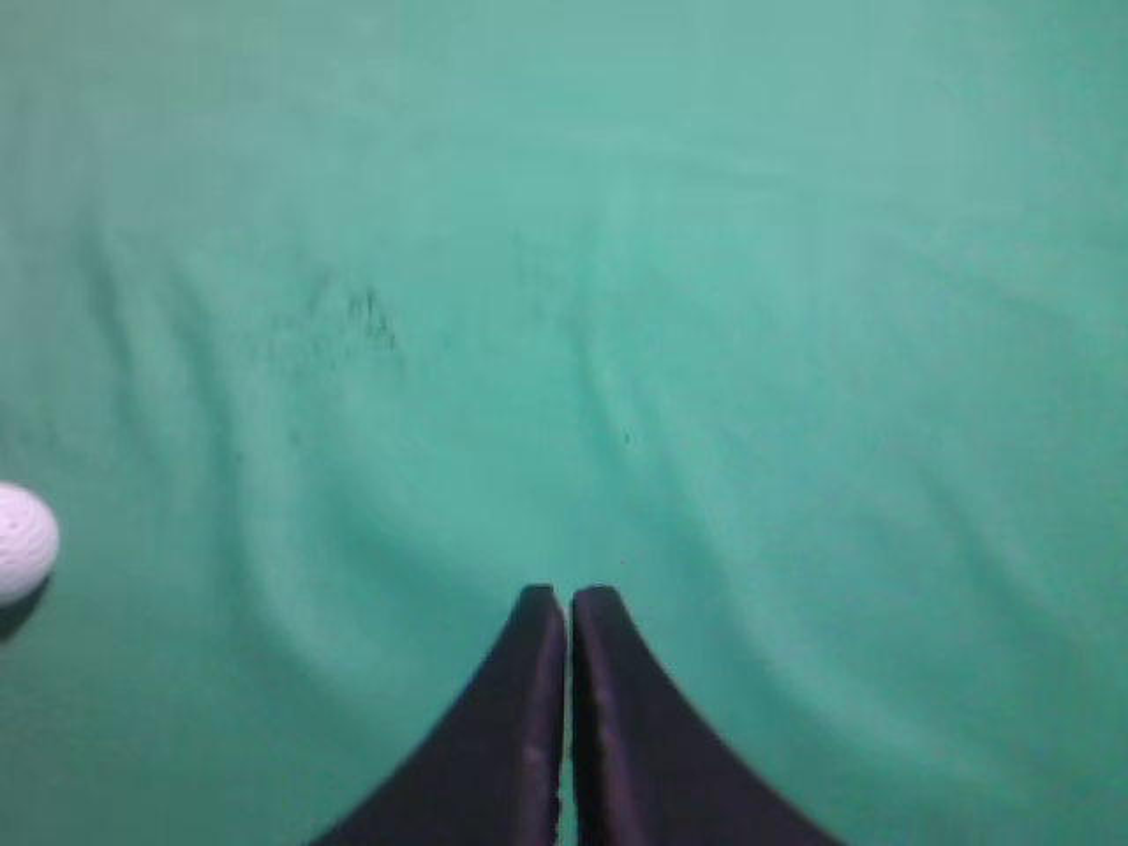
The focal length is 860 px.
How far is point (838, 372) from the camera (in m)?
0.33
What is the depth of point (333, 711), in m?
0.28
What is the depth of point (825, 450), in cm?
31.8
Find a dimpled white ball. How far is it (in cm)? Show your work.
Position in the image: (29, 527)
Edges: (29, 492), (29, 594)
Span in pixels = 594 - 492 = 102 px
Physical span ≈ 3.3 cm
Distance = focal length × physical span / span in pixels = 860 × 3.3 / 102 = 27.8 cm
